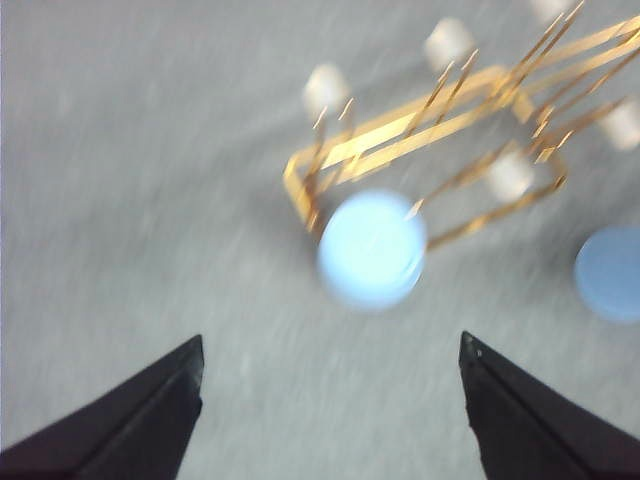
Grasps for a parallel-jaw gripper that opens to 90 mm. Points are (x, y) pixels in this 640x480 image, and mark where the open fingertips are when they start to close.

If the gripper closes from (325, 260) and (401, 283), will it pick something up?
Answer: No

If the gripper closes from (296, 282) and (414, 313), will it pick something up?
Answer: No

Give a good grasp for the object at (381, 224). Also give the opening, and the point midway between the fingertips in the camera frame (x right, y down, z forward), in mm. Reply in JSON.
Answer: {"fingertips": [[319, 211], [419, 298]], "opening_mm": 85, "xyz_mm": [23, 10, 292]}

